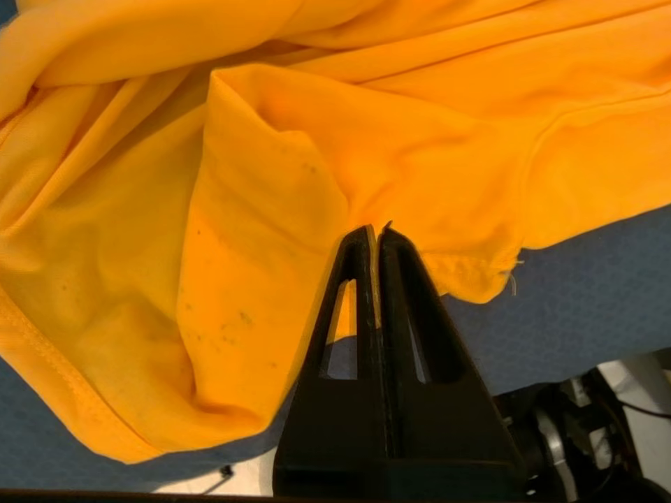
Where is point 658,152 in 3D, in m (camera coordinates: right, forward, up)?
(0.128, 0.179, 0.039)

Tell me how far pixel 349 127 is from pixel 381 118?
0.037 ft

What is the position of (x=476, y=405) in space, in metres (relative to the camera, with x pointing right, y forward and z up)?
(0.024, 0.077, -0.026)

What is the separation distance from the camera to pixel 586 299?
21.1cm

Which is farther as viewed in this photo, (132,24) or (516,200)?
(516,200)

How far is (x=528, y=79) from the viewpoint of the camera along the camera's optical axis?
0.533 feet

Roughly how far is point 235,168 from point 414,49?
7.2 centimetres

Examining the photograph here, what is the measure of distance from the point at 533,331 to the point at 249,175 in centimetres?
15.3

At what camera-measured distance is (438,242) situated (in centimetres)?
16.7

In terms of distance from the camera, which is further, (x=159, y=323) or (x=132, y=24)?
(x=159, y=323)

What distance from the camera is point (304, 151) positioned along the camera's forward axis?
132mm

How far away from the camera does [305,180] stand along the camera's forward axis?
0.438 feet

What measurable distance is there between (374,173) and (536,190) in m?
0.064

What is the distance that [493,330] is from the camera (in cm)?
21.1

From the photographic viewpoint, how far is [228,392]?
0.507 feet

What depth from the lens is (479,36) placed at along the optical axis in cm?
15.5

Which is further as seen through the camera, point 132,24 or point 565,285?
point 565,285

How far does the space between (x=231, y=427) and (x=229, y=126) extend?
99 mm

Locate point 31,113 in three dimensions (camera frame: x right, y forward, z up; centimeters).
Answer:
(-8.7, 13.1, 4.0)

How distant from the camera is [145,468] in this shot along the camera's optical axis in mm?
212

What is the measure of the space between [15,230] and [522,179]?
0.548ft
